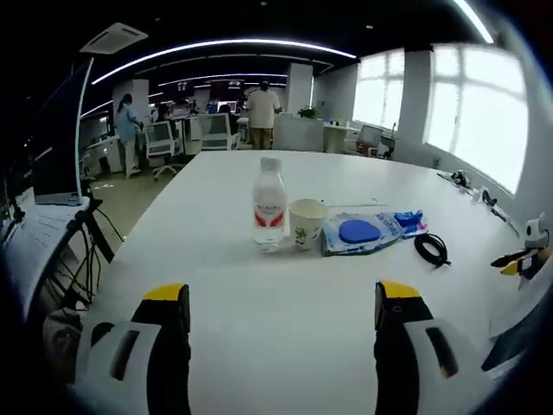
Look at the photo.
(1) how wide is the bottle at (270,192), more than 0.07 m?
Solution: No.
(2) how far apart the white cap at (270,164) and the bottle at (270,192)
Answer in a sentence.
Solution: The actual distance between the white cap at (270,164) and the bottle at (270,192) is close to 0.042 m.
